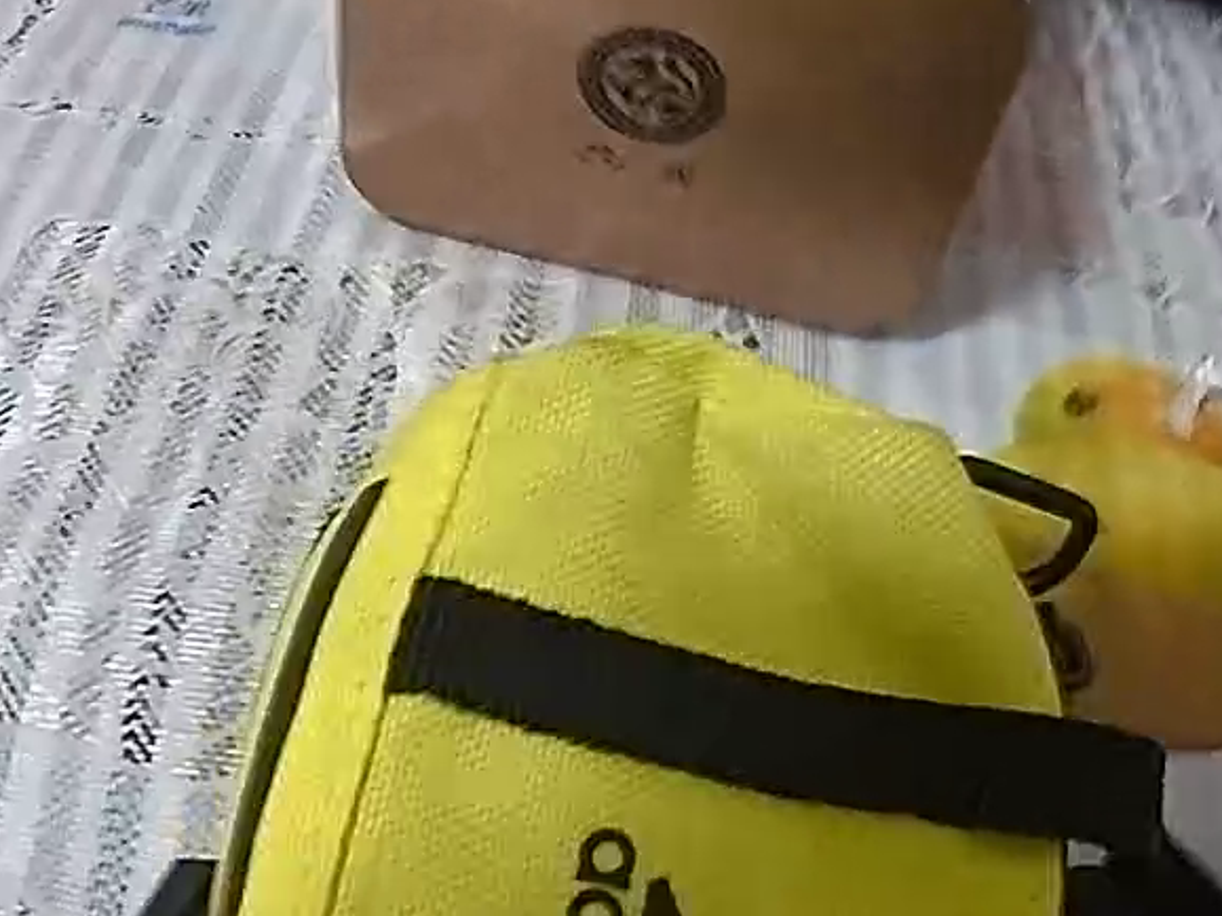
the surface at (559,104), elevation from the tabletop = 26 mm
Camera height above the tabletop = 127 mm
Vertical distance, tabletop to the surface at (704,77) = 35 mm
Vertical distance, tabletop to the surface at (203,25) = 0 mm
